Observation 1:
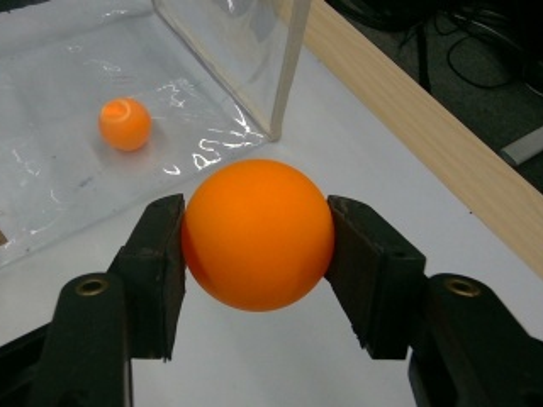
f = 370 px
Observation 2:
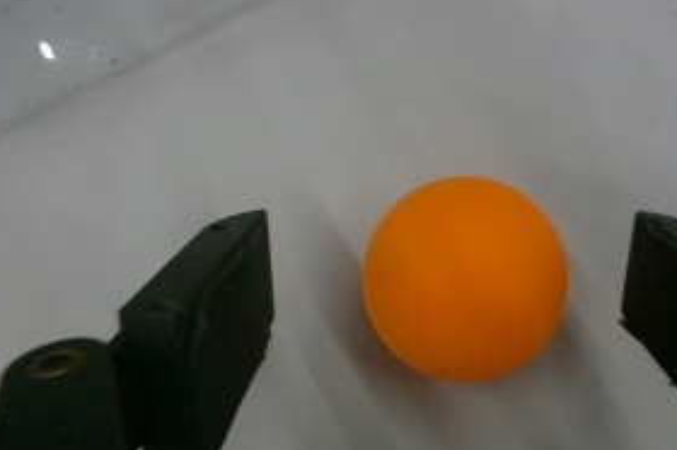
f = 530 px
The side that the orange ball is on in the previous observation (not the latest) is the left.
